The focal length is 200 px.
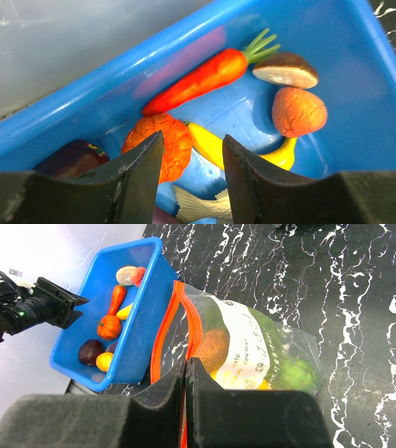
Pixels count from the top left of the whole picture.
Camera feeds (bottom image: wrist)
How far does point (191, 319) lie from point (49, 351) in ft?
2.166

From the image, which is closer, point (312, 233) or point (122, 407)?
point (122, 407)

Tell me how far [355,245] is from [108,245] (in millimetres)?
722

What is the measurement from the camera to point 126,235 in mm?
767

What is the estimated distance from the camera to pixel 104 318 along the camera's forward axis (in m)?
0.628

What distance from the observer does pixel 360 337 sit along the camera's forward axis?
0.321 meters

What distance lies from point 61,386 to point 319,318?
30.84 inches

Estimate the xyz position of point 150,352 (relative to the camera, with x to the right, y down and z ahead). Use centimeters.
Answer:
(-12.6, 3.7, 53.7)

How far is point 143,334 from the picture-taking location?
0.496 metres

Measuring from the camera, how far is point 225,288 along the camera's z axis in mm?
495

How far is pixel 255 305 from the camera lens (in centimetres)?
43.8

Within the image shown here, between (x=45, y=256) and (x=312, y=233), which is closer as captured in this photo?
(x=312, y=233)

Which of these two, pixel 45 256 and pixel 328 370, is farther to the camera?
pixel 45 256

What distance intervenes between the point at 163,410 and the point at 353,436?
1.141 ft

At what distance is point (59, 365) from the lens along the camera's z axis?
54.4cm

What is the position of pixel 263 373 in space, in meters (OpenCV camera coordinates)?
(0.063, 0.035, 0.195)

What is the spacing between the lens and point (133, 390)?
0.541m
